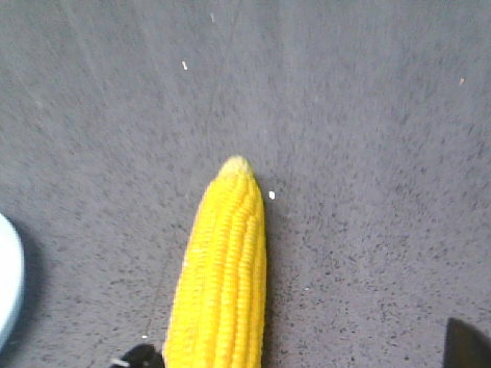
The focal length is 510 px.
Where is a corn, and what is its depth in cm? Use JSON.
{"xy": [215, 324], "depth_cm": 26.1}
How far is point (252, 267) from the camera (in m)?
0.29
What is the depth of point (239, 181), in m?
0.33
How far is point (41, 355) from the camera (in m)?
0.31
